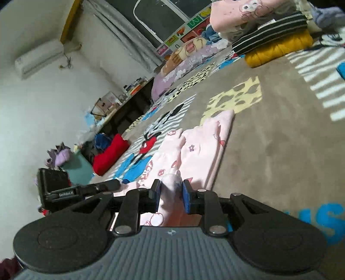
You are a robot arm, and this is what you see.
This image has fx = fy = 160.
Query: I'd like to know the distance between the red cushion at pixel (109, 153) and the surface at (187, 267). Measure in cm.
Result: 64.5
Query: I'd like to know the distance between the yellow padded jacket at pixel (278, 49) and the surface at (267, 34). Measure in cm.
Result: 4.1
Query: I'd like to know the distance between the surface at (91, 102) and the surface at (99, 23). Measure in cm.
Result: 116.6
Query: I'd like to know the distance between the surface at (173, 186) and the surface at (221, 35). Measure in cm.
Result: 35.2
Query: How far does the red cushion at pixel (109, 153) lie from the point of view of this shot (cm)?
Result: 63.0
Query: So is the yellow padded jacket at pixel (278, 49) further from the camera than 10 cm, would you say? Write 1 for yes and 0 for no.
Result: 1
